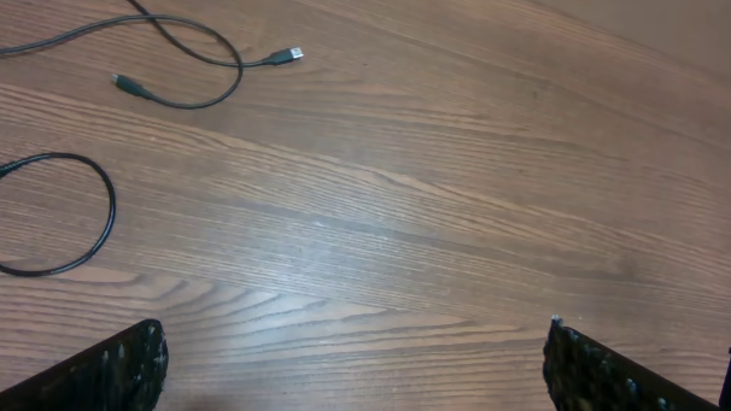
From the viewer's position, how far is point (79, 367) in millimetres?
67

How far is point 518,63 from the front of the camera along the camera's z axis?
612mm

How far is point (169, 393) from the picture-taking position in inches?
13.74

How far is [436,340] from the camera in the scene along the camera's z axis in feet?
1.454

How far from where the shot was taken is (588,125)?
62.3 cm

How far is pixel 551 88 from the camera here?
62.0cm

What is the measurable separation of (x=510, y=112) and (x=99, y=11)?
1.757 ft

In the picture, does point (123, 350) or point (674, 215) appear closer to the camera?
point (123, 350)

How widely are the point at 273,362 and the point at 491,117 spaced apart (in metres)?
0.429

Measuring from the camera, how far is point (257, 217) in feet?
1.369

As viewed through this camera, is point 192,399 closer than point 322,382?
Yes

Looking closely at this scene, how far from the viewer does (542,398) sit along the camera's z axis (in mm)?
466

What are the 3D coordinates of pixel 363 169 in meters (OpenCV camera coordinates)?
(-0.002, -0.044, 0.474)

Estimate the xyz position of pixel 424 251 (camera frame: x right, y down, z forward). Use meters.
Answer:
(0.070, 0.055, 0.469)

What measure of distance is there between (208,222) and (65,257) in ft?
0.413

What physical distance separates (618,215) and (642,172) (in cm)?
10.5

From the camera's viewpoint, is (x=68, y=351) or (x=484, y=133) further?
(x=484, y=133)
